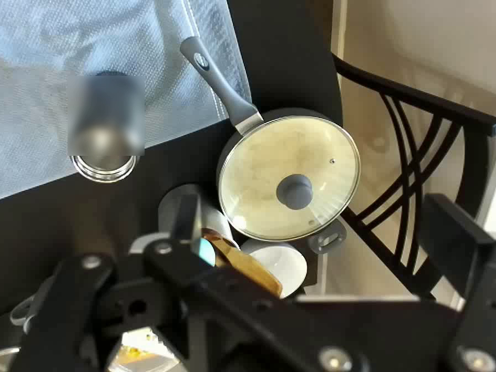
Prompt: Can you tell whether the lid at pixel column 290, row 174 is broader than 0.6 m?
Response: No.

